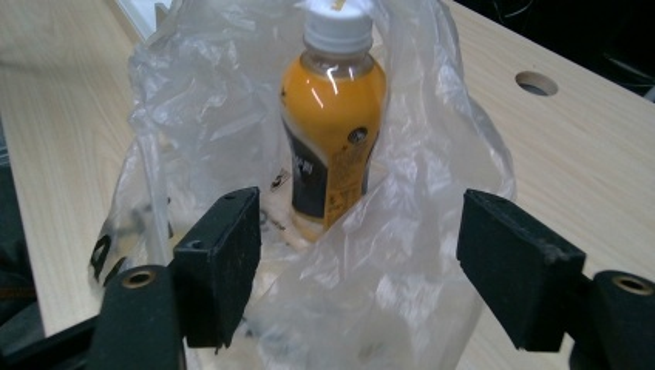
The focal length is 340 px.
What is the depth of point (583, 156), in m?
0.323
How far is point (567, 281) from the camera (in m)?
0.067
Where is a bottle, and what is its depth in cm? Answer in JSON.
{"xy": [332, 90], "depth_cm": 15.6}
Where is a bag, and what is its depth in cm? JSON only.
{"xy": [215, 48], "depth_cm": 21.3}
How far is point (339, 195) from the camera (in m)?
0.210
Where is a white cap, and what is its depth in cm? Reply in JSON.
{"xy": [337, 22], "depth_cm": 13.9}
